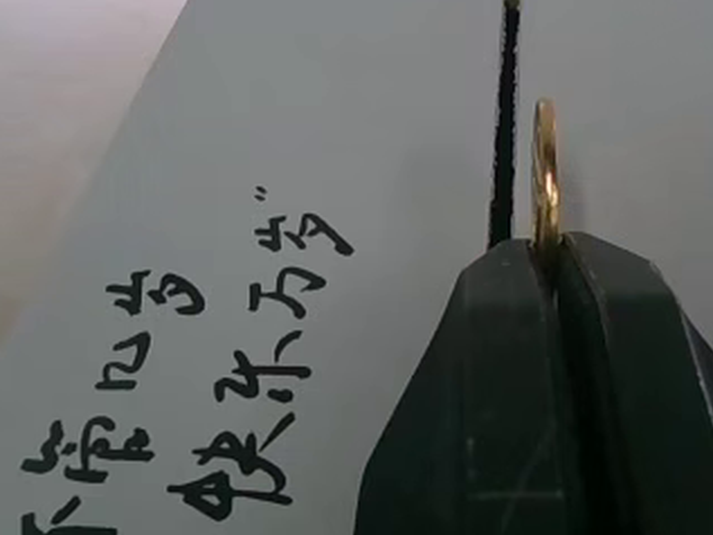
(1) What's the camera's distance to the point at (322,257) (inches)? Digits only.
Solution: 4.6
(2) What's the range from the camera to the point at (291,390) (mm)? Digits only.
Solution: 103
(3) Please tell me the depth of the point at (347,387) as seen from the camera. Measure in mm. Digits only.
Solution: 102
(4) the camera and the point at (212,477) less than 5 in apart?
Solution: Yes.
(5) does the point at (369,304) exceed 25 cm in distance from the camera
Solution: No.
